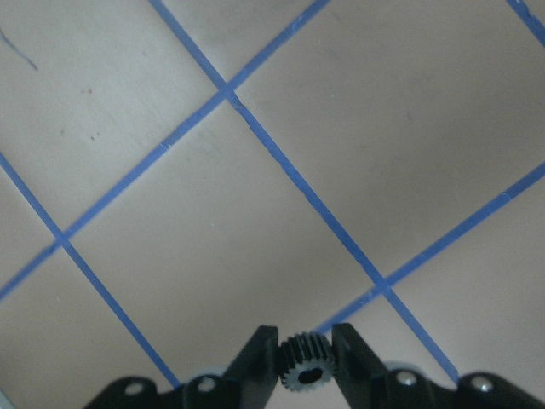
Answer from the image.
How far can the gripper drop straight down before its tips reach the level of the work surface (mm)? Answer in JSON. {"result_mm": 228}
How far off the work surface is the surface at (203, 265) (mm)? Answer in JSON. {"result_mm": 0}
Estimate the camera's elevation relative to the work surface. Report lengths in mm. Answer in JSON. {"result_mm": 381}
